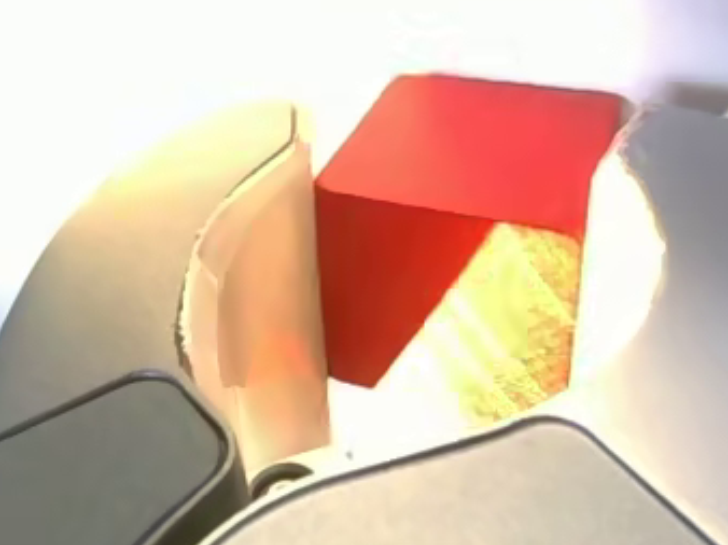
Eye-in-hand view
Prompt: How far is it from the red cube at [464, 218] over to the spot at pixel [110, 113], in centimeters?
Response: Approximately 10.3 centimeters.

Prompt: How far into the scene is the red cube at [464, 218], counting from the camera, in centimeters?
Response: Approximately 11.5 centimeters.

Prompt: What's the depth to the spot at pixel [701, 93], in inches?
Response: Approximately 5.4 inches.

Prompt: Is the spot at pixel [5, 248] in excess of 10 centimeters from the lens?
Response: Yep.

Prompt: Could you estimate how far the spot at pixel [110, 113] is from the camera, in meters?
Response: Approximately 0.184 meters.

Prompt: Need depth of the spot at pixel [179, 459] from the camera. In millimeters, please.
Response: Approximately 69 millimeters.

